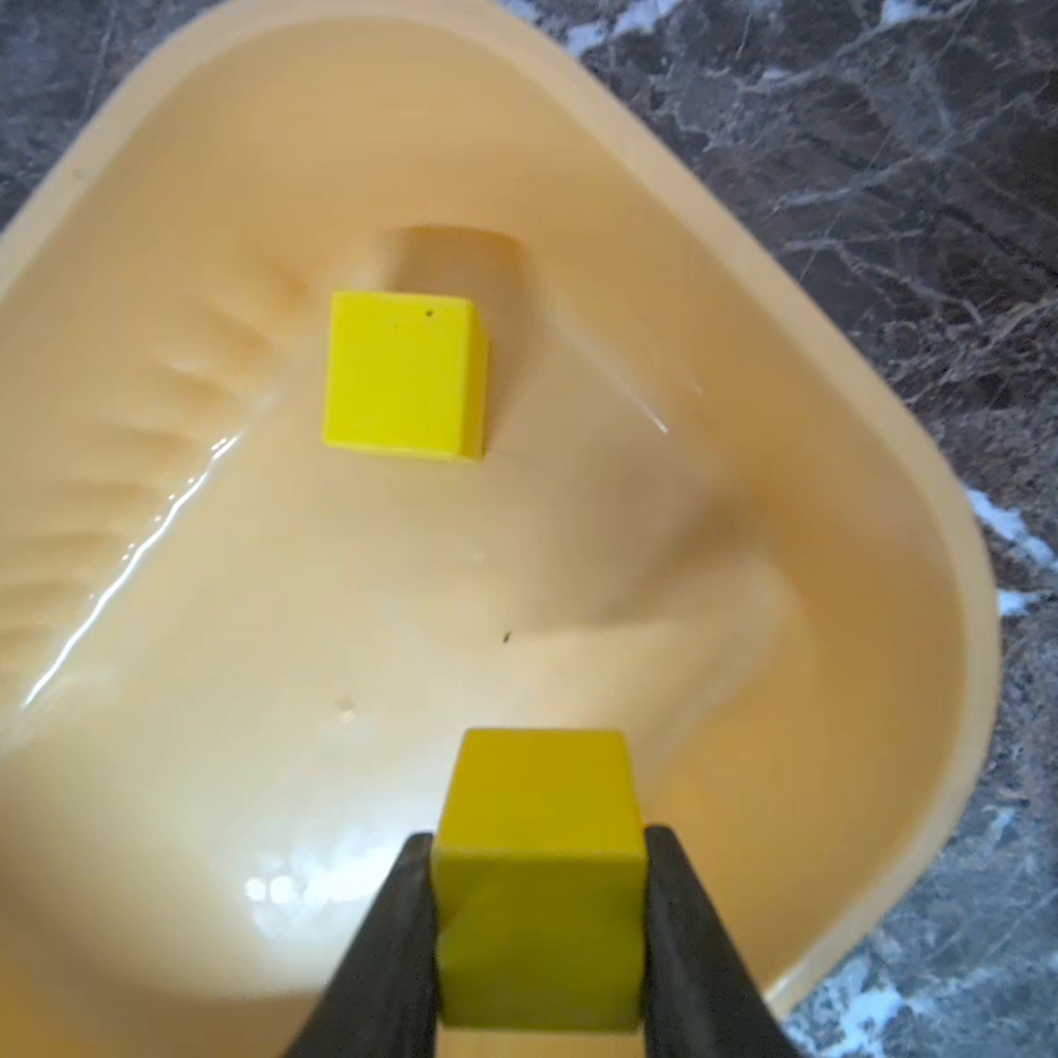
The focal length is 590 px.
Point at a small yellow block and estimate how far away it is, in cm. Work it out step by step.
Position in the image: (539, 853)
Endpoints: (432, 878), (645, 881)
Apparent size = sqrt((645 - 432)**2 + (881 - 878)**2) = 213 px
Real size ~ 2.9 cm
Depth = focal length * real size / apparent size = 590 * 2.9 / 213 = 8.0 cm
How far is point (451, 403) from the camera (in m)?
0.121
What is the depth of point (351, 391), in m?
0.122
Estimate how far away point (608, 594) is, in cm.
15.2
